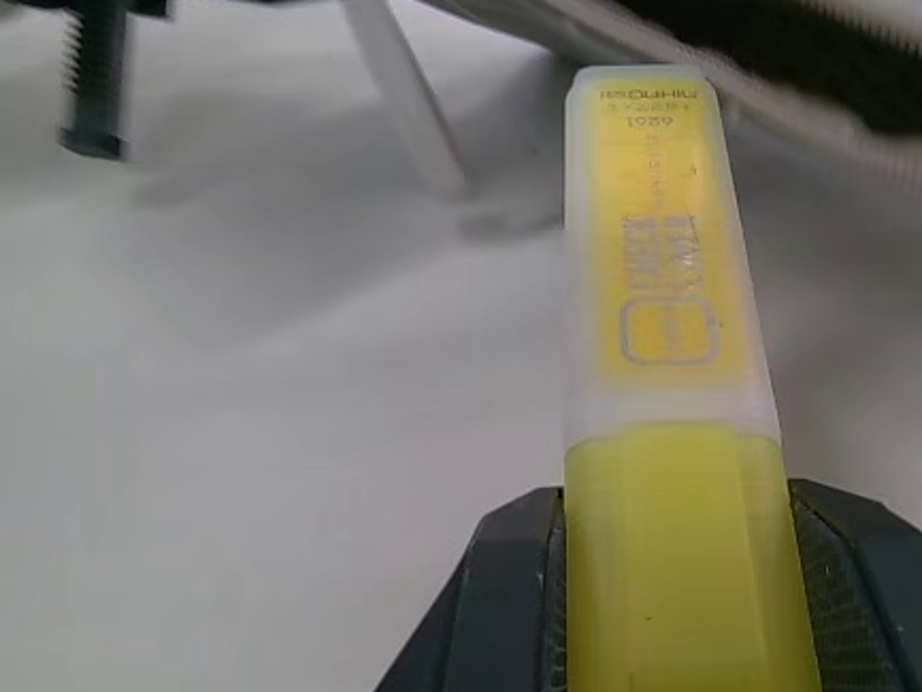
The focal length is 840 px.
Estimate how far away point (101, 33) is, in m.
0.196
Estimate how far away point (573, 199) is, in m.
0.122
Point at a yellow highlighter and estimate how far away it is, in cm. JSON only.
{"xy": [693, 669], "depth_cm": 7.7}
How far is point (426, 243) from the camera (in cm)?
20.0
